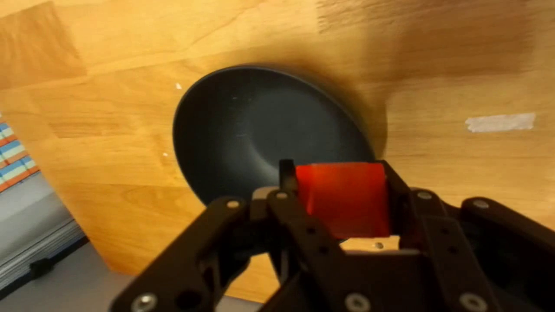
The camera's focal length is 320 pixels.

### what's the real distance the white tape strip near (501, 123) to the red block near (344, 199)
16.3 cm

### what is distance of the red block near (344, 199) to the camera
14.2 cm

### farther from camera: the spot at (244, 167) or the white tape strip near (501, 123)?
The spot at (244, 167)

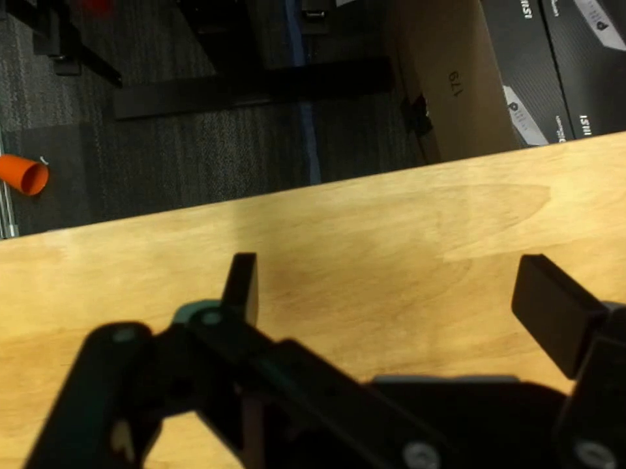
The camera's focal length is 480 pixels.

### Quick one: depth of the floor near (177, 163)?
104.2 cm

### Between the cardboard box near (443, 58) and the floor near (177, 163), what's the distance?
59.3 cm

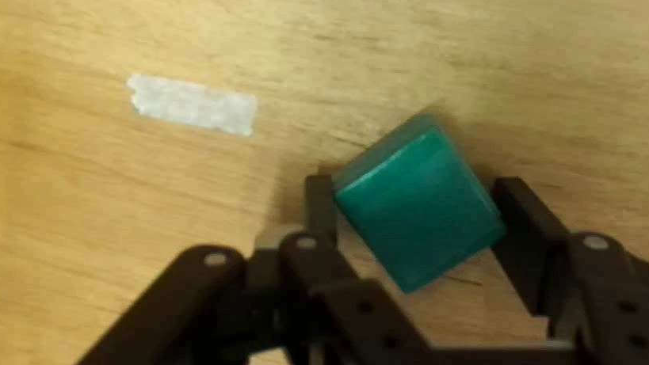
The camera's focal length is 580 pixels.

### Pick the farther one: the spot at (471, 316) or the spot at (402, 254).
The spot at (471, 316)

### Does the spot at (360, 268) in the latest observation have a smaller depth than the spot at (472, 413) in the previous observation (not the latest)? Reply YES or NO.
NO

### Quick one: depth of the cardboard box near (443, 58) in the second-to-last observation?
74.3 cm

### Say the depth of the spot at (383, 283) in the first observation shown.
8.4 cm

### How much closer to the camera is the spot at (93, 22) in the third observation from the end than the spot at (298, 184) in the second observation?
72.4 cm

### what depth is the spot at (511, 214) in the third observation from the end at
11.4 cm

